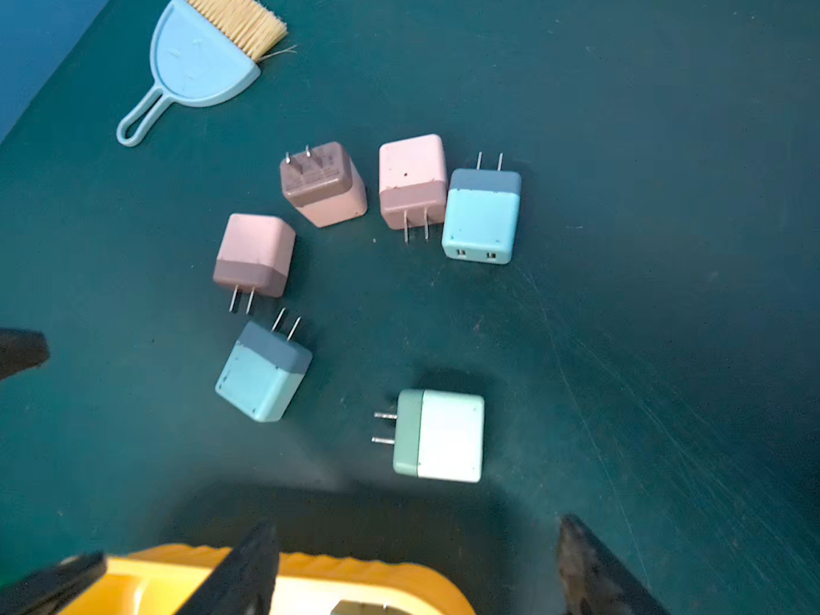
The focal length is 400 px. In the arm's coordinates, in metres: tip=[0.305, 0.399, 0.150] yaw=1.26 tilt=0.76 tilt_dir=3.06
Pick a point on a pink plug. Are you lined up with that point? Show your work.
Pink plug: pixel (414, 171)
Going straight down, the gripper lands at: (459, 490)
Error right in the picture ≈ -0.019 m
Error up in the picture ≈ 0.170 m
Picture right, in the arm's axes = (cos(yaw), sin(yaw)) = (cos(1.26), sin(1.26)) = (0.306, 0.952)
Picture up, in the arm's axes = (-sin(yaw), cos(yaw)) = (-0.952, 0.306)
Move = error right × picture right + error up × picture up = -0.019 × (0.306, 0.952) + 0.170 × (-0.952, 0.306) = (-0.168, 0.034) m
Goal = tip + move = (0.305, 0.399) + (-0.168, 0.034) = (0.137, 0.433) m
Distance to move = √((-0.168)² + 0.034²) = 0.171 m
Lined up (within 0.02 m)? 0.171 ≥ 0.02, so no
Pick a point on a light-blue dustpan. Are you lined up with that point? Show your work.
Light-blue dustpan: pixel (203, 70)
Going straight down, the gripper lands at: (459, 490)
Error right in the picture ≈ -0.200 m
Error up in the picture ≈ 0.296 m
Picture right, in the arm's axes = (cos(yaw), sin(yaw)) = (cos(1.26), sin(1.26)) = (0.306, 0.952)
Picture up, in the arm's axes = (-sin(yaw), cos(yaw)) = (-0.952, 0.306)
Move = error right × picture right + error up × picture up = -0.200 × (0.306, 0.952) + 0.296 × (-0.952, 0.306) = (-0.343, -0.100) m
Goal = tip + move = (0.305, 0.399) + (-0.343, -0.100) = (-0.038, 0.299) m
Distance to move = √((-0.343)² + (-0.100)²) = 0.357 m
Lined up (within 0.02 m)? 0.357 ≥ 0.02, so no
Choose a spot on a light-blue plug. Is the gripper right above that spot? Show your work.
Light-blue plug: pixel (481, 219)
Going straight down, the gripper lands at: (459, 490)
Error right in the picture ≈ 0.019 m
Error up in the picture ≈ 0.137 m
Picture right, in the arm's axes = (cos(yaw), sin(yaw)) = (cos(1.26), sin(1.26)) = (0.306, 0.952)
Picture up, in the arm's axes = (-sin(yaw), cos(yaw)) = (-0.952, 0.306)
Move = error right × picture right + error up × picture up = 0.019 × (0.306, 0.952) + 0.137 × (-0.952, 0.306) = (-0.125, 0.060) m
Goal = tip + move = (0.305, 0.399) + (-0.125, 0.060) = (0.180, 0.459) m
Distance to move = √((-0.125)² + 0.060²) = 0.139 m
Lined up (within 0.02 m)? 0.139 ≥ 0.02, so no
